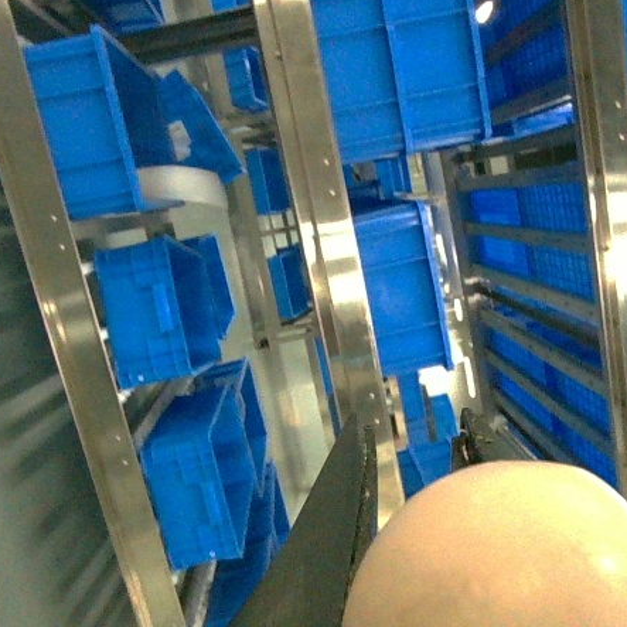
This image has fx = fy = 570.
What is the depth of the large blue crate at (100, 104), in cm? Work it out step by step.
True size ≈ 32.3 cm
Edge pixels: (82, 36), (130, 211)
Size in pixels = sqrt((130 - 82)^2 + (211 - 36)^2) = 181 px
Distance from the camera = focal length * true size / size in pixels = 570 * 32.3 / 181 = 101.7 cm
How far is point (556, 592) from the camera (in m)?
0.063
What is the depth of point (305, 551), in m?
0.068
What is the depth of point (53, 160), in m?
1.081
